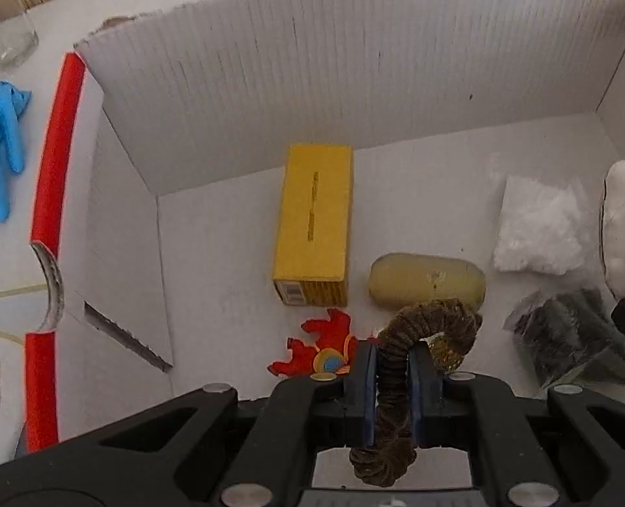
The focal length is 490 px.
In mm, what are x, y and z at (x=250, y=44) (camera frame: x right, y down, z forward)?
(-29, -88, 195)

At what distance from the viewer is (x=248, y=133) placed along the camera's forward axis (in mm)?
239

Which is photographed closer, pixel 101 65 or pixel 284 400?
pixel 284 400

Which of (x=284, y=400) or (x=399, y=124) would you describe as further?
(x=399, y=124)

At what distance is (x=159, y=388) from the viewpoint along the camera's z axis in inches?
7.90

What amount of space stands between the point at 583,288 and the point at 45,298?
0.942 ft

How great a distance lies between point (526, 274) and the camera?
8.77 inches

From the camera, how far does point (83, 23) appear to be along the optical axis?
14.37 inches

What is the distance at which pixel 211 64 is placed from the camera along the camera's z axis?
199mm

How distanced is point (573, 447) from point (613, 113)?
0.250 meters

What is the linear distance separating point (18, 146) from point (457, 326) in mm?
303

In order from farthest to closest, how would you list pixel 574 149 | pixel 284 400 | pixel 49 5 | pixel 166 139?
pixel 49 5 > pixel 574 149 > pixel 166 139 > pixel 284 400

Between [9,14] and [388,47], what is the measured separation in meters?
0.336

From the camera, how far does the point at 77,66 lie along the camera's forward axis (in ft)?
0.564

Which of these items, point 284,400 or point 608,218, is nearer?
point 284,400

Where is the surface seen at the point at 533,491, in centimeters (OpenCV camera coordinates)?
(3.0, 3.4, 5.8)

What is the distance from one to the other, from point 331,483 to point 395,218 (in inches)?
5.20

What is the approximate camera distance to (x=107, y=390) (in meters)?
0.151

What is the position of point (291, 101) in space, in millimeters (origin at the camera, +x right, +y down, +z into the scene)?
(-11, -73, 227)

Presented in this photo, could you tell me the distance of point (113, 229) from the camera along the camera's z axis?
19.0 centimetres

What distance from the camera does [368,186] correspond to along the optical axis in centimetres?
25.5

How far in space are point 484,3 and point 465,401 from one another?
0.584 ft

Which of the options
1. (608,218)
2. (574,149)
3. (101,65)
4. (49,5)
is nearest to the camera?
(608,218)
